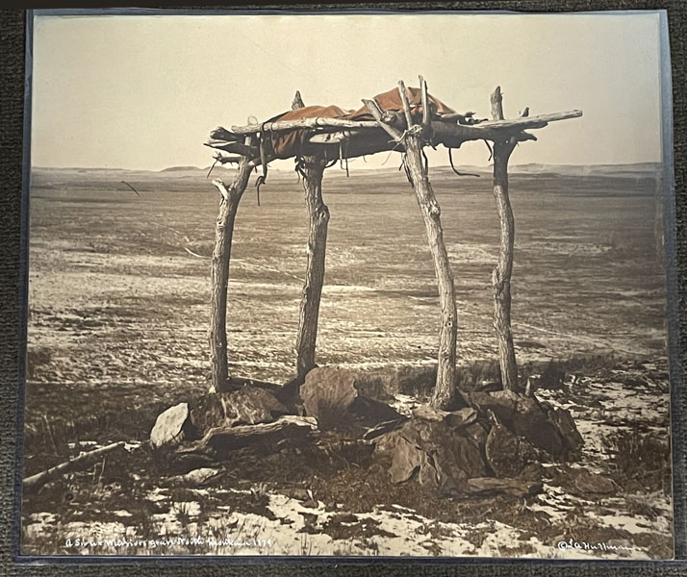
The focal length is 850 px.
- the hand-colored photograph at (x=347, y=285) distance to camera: 65 centimeters
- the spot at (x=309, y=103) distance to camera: 66 centimeters
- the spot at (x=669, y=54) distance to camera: 66 centimeters
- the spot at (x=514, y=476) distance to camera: 63 centimeters
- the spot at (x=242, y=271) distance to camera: 65 centimeters
